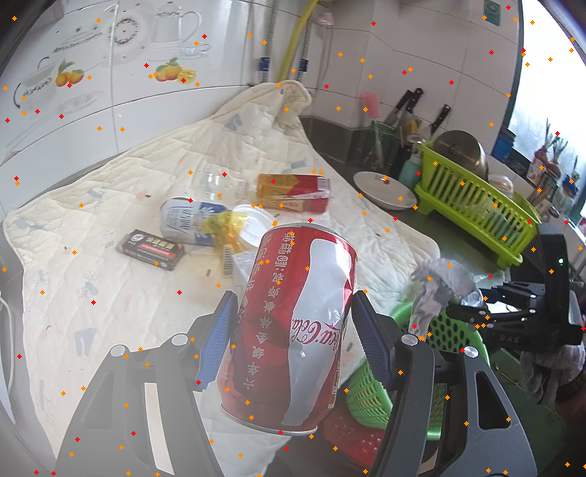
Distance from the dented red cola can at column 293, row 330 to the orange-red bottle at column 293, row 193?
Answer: around 34.3cm
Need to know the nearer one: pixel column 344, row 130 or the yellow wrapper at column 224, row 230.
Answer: the yellow wrapper at column 224, row 230
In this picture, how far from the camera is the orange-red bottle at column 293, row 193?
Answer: around 41.1cm
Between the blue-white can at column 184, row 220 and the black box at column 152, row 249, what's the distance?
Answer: around 7.0cm
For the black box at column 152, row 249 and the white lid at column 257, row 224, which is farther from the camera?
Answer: the white lid
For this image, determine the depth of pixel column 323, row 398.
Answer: around 8.2cm
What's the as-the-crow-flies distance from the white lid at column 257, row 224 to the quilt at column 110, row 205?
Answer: around 31.8cm
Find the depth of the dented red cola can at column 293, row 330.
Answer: around 9.1cm
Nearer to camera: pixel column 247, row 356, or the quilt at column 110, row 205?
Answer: pixel column 247, row 356
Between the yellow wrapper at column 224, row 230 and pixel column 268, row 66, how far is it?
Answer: around 46.6cm
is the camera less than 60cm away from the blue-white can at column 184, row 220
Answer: yes
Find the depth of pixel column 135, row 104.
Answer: around 31.6cm
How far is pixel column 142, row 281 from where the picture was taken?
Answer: around 27.3cm
